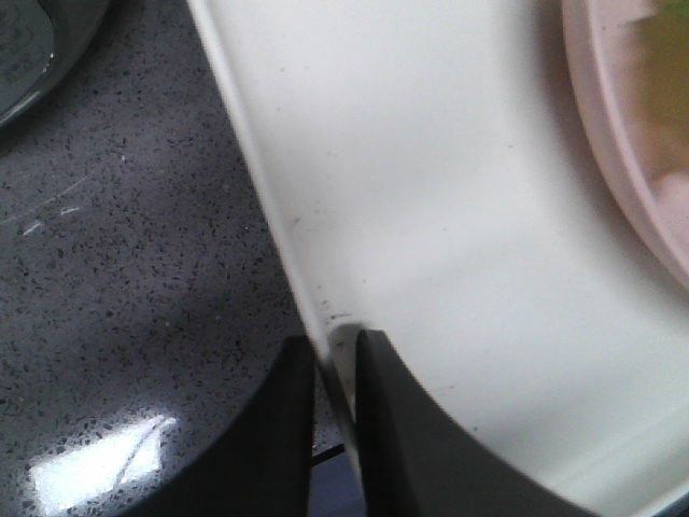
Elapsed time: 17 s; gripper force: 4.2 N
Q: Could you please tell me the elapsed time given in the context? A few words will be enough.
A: 17 s
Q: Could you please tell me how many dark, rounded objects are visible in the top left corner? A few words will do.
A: Just one
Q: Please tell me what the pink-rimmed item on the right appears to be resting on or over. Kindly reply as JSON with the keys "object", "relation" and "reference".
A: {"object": "pink-rimmed item", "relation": "on", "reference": "large white tray-like object"}
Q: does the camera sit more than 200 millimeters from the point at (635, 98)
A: no
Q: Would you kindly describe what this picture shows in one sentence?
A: A blurry close-up shows a large white tray-like object on a dark speckled surface, with a pink-rimmed item holding something green and brown on the right, a dark rounded object at the top left, and dark gripper fingers at the bottom.
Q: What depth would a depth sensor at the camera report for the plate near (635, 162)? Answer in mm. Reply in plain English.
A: The camera is 124 millimeters from the plate near (635, 162).
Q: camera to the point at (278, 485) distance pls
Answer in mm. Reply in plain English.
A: The depth is 63 millimeters.
